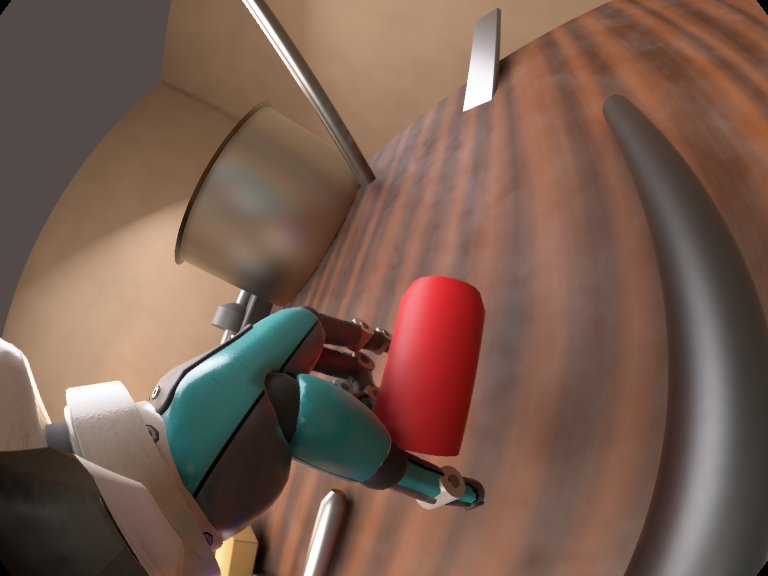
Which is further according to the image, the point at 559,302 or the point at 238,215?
the point at 238,215

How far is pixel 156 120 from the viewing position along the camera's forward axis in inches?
63.28

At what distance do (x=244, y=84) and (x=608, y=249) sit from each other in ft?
8.653

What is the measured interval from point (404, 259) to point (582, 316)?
0.529ft

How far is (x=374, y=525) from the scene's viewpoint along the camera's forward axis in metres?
0.134

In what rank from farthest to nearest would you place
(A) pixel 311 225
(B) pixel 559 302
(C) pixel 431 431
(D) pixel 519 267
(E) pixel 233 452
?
(A) pixel 311 225
(D) pixel 519 267
(B) pixel 559 302
(C) pixel 431 431
(E) pixel 233 452

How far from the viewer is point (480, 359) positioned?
0.458ft

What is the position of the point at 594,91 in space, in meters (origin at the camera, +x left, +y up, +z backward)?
(-0.154, 0.144, -0.131)

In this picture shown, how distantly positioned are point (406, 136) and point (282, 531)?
1.768 ft

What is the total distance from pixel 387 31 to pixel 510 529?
2024mm

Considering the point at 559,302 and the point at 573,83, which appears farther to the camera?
the point at 573,83

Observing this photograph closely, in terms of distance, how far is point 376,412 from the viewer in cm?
7.4

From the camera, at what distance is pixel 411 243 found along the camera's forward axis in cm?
24.6

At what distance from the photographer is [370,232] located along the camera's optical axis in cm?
33.2

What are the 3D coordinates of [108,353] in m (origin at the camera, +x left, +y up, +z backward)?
(1.906, -0.453, -1.265)

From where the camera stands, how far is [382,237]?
0.299 m

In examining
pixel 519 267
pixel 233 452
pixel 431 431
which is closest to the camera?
pixel 233 452

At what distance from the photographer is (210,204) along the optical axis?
33.9 cm

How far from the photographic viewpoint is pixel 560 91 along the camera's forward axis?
161mm

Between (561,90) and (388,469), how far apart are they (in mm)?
270

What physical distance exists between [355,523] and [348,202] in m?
0.415

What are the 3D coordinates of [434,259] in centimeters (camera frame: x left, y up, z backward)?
(-3.8, 2.1, -20.9)

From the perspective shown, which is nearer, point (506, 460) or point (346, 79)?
point (506, 460)
